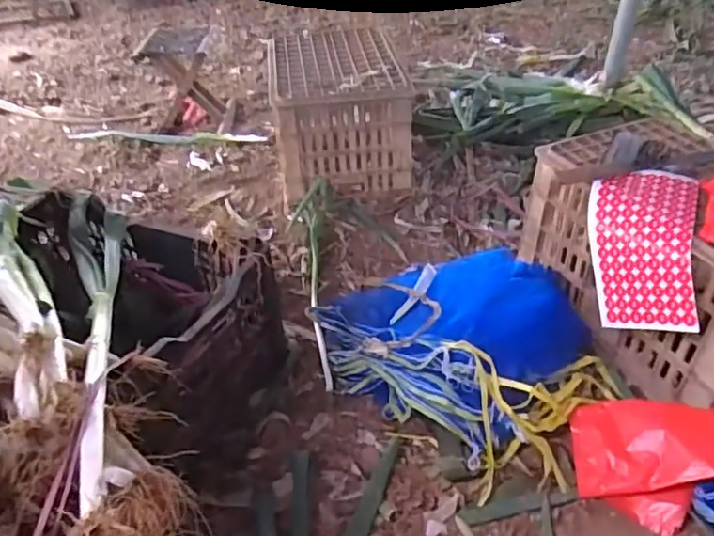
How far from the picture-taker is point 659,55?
2.23 metres

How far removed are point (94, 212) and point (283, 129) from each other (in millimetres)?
480

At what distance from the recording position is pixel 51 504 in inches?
22.67

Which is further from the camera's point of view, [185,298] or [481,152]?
[481,152]

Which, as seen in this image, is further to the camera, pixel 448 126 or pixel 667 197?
pixel 448 126

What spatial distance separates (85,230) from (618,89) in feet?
5.06

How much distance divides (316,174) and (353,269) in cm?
28.5

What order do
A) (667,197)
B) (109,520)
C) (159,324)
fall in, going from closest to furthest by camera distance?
(109,520) < (667,197) < (159,324)

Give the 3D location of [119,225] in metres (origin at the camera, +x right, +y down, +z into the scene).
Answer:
(-0.408, -0.074, 1.037)

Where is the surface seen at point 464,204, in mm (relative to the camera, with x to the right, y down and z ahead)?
(271, -159, 1465)

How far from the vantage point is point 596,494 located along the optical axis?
85.3 cm

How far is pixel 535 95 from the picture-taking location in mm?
1874

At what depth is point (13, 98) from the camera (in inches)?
83.21

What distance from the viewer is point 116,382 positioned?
2.365 ft

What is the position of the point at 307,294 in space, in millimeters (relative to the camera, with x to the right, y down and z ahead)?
(-102, 56, 1234)

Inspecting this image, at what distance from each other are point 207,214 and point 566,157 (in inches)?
35.08

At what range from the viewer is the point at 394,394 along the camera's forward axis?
1006 millimetres

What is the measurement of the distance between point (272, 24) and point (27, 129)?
3.716 ft

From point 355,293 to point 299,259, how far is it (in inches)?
6.89

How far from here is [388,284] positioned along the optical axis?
3.972 feet

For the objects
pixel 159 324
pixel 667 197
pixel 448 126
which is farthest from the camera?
pixel 448 126

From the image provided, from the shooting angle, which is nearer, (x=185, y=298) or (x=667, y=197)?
(x=667, y=197)

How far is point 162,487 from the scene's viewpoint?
649 mm
